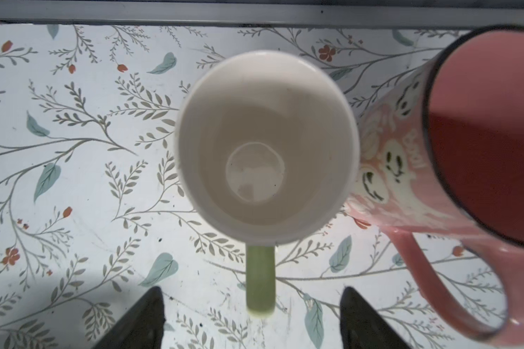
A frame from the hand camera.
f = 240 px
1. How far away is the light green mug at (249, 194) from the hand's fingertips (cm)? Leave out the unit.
10.4
